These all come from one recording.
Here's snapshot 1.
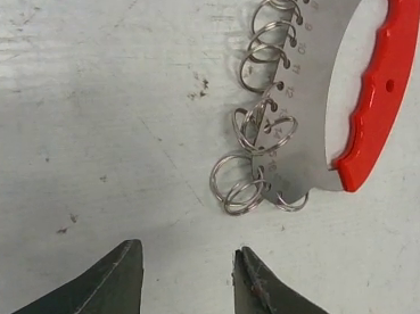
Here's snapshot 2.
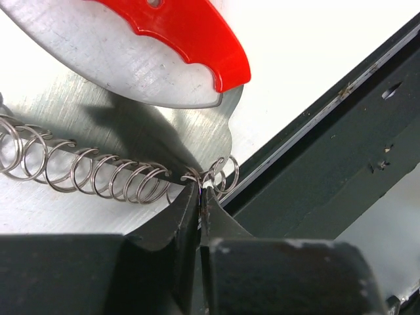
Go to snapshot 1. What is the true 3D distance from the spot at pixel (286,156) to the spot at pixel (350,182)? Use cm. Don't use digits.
four centimetres
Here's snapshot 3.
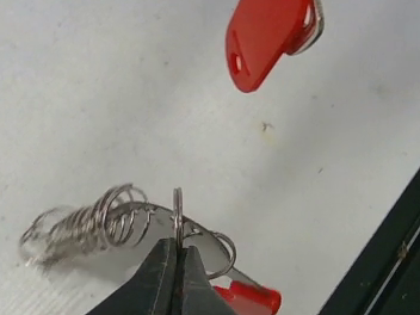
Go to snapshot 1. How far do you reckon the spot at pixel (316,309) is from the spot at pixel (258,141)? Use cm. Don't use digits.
twelve centimetres
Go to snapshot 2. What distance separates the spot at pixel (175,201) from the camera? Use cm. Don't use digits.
eleven centimetres
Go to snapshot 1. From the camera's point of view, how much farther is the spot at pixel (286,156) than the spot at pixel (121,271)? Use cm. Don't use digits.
ten centimetres
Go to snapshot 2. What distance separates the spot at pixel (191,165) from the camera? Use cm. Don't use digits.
fifteen centimetres
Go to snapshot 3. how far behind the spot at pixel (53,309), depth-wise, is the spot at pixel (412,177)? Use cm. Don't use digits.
eight centimetres
